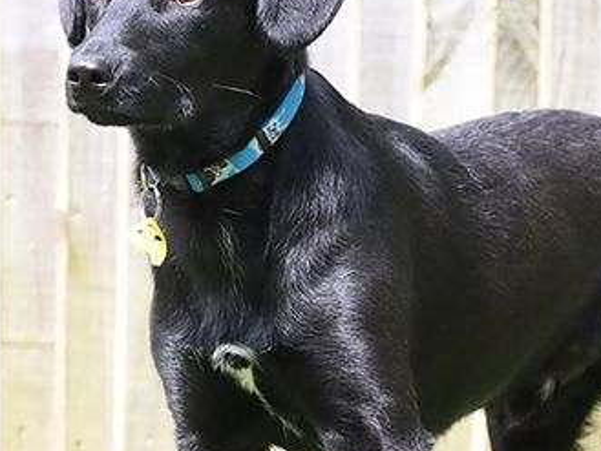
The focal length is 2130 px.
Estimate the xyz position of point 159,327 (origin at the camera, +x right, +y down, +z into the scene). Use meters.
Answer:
(-0.25, 0.18, 3.80)

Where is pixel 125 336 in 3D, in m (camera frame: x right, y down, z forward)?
(-0.43, 0.27, 5.19)

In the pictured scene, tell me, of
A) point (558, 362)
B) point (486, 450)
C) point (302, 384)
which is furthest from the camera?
point (486, 450)

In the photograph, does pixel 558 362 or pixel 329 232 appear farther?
pixel 558 362

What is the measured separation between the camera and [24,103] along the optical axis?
17.1 ft

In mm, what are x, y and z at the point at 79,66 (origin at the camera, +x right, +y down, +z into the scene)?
(-358, -257, 3461)

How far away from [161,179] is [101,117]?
11.2 inches

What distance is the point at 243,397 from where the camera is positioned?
3.79 meters

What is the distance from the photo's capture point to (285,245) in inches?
145

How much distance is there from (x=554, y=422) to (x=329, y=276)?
1.09 meters

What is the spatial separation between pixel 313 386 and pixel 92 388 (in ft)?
5.30

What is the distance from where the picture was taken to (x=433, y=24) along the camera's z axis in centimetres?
535

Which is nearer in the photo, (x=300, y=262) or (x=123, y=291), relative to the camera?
(x=300, y=262)

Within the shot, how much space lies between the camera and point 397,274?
3.77 metres

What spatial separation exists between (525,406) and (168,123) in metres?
1.28

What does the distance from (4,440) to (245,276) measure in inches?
64.3

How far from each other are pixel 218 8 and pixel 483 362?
0.92m

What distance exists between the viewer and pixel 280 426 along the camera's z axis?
12.6ft

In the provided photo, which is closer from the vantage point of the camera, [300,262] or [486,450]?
[300,262]

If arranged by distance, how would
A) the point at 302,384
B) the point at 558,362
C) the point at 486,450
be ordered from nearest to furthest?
the point at 302,384 → the point at 558,362 → the point at 486,450

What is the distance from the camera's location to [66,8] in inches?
154

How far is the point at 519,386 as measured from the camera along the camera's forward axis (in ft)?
14.4

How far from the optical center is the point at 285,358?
365cm
